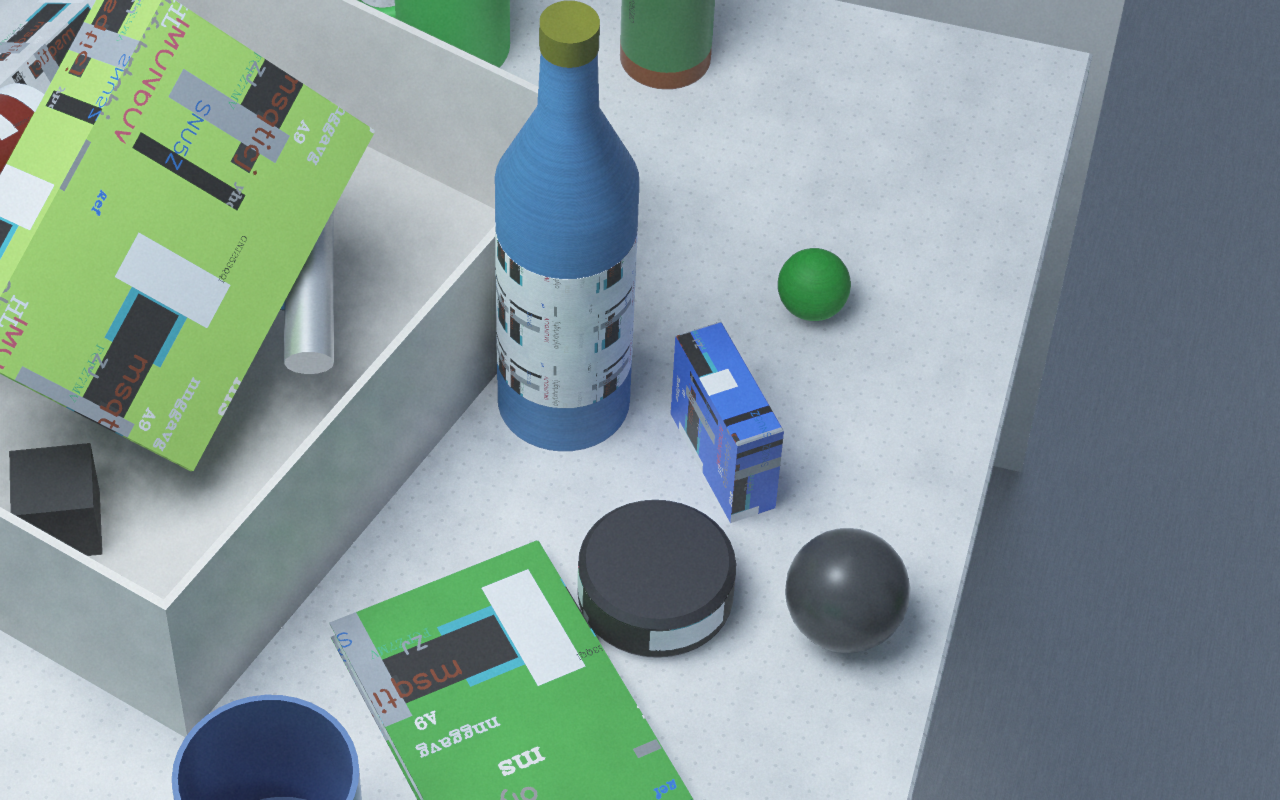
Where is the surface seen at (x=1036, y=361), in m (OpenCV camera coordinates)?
(0.327, -0.032, 2.441)

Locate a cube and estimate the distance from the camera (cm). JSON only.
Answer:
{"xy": [58, 494], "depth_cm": 158.7}

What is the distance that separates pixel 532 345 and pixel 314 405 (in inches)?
6.03

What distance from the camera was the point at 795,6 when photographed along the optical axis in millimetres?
1900

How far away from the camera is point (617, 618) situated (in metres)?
1.566

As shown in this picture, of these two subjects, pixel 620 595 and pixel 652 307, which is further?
pixel 652 307

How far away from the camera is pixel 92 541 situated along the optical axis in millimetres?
1606

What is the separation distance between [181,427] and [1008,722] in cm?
100.6

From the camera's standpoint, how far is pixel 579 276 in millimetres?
1555

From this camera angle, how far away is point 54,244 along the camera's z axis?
1516 mm

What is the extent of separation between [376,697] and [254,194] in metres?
0.276

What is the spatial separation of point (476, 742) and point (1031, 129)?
0.565 meters

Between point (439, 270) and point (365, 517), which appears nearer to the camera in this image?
point (365, 517)

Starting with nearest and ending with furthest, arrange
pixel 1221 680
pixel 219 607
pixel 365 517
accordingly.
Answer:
1. pixel 219 607
2. pixel 365 517
3. pixel 1221 680

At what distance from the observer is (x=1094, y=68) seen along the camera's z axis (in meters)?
2.173

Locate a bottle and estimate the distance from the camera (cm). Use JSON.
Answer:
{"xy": [566, 251], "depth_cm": 153.8}

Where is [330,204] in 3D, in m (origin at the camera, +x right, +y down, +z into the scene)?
(-0.169, -0.107, 1.615)

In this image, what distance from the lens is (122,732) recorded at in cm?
155.0

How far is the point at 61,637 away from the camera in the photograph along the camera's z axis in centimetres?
154.9
